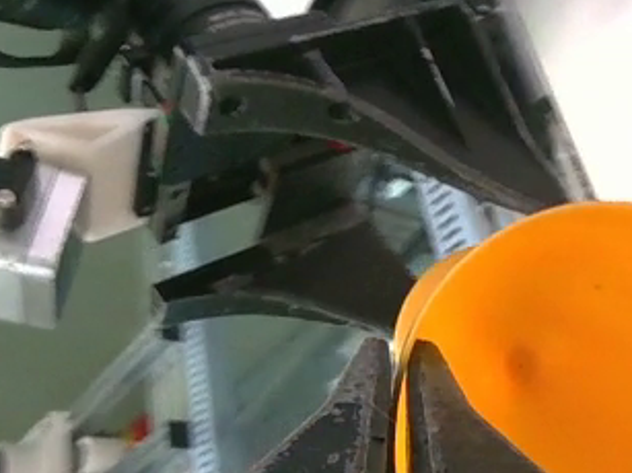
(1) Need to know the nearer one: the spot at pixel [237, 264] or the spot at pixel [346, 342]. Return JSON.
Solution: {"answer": "spot at pixel [237, 264]"}
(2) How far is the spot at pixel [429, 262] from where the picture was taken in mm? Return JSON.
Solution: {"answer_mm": 591}
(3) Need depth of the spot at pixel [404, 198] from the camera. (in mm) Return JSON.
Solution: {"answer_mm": 630}
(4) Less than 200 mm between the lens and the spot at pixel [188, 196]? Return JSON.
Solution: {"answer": false}
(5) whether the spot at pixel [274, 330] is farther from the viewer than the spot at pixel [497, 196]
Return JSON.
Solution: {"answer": true}
